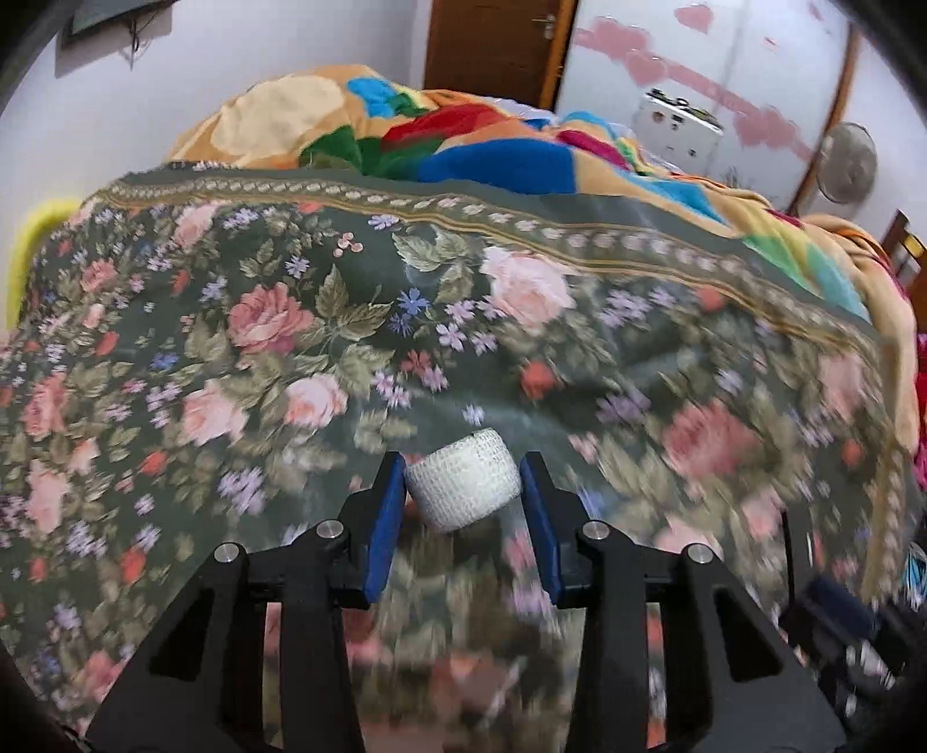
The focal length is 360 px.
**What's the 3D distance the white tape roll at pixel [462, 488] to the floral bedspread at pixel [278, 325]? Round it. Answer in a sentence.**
The actual distance between the white tape roll and the floral bedspread is close to 6 inches.

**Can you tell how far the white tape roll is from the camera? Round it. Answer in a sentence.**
Seen from the camera, the white tape roll lies at a depth of 4 inches.

